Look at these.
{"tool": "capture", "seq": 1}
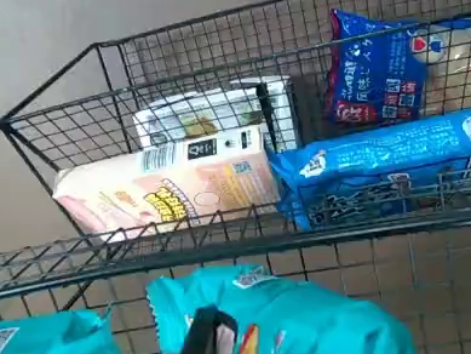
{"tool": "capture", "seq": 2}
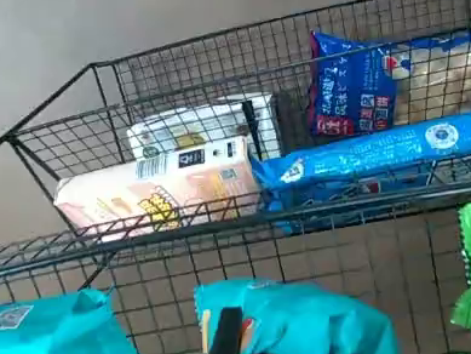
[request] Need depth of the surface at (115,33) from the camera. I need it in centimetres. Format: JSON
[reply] {"result_cm": 54.4}
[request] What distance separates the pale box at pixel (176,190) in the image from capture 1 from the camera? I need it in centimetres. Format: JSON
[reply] {"result_cm": 34.1}
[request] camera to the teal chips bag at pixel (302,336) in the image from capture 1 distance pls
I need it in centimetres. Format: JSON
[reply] {"result_cm": 11.5}
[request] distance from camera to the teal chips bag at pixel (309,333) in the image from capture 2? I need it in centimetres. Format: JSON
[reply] {"result_cm": 11.9}
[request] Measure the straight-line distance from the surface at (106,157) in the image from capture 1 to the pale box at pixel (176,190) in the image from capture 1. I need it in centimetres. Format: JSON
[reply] {"result_cm": 24.9}
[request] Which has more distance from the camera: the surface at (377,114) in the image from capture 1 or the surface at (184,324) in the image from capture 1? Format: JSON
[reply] {"result": "surface at (377,114) in the image from capture 1"}
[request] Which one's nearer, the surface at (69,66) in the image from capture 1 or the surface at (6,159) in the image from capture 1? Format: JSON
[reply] {"result": "surface at (69,66) in the image from capture 1"}
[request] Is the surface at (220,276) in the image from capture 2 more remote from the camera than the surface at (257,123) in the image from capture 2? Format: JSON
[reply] {"result": true}
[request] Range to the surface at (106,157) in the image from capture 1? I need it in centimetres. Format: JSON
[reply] {"result_cm": 56.2}
